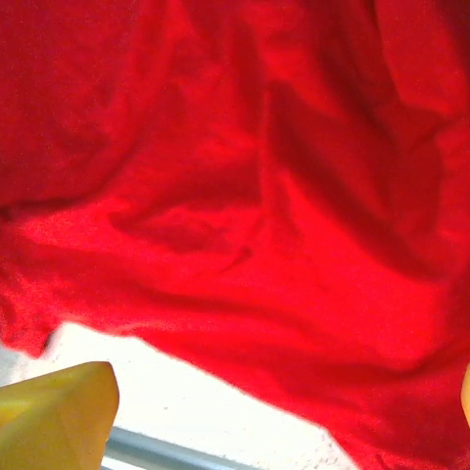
Compute the lateral displacement of the red cloth located at [263, 196] from the center of the fingertips. A rough figure will do.
14 mm to the left
How far forward is the red cloth located at [263, 196], measured from the fingertips along where the gripper points? A rough figure will do.
157 mm
